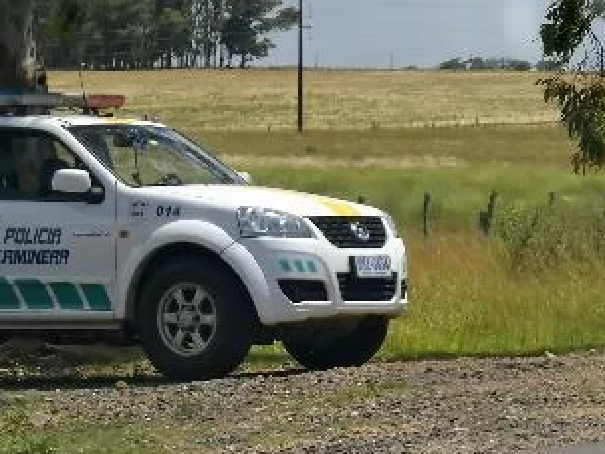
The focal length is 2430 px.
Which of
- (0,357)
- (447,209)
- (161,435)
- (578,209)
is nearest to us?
(161,435)

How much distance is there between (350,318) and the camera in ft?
51.2

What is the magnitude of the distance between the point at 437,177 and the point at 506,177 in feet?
7.02

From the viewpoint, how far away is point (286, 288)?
48.9 feet

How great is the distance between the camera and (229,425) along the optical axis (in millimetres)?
12509

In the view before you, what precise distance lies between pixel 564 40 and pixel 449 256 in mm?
4590

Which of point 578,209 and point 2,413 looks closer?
point 2,413

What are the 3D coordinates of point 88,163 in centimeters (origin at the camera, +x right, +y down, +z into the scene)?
(-137, -41, 1560)

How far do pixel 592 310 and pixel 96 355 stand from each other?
13.4ft

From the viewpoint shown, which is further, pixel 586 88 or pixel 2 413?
pixel 586 88

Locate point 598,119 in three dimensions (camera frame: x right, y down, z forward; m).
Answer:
(2.44, -0.88, 20.00)

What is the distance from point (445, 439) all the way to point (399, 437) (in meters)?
0.23

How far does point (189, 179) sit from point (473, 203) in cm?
3300

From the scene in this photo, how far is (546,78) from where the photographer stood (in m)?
20.3

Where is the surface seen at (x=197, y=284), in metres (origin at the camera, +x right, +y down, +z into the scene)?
(-0.65, 0.35, 15.07)

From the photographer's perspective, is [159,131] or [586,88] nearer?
[159,131]

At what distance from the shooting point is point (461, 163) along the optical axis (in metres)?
75.1

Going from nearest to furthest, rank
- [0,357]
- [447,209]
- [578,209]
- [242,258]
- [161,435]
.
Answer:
[161,435]
[242,258]
[0,357]
[578,209]
[447,209]

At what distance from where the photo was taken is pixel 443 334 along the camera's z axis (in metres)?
18.3

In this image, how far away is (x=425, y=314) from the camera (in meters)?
19.3

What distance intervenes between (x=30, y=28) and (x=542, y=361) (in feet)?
18.6

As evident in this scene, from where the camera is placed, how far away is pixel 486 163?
74.6 metres

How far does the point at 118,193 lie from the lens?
15.4m
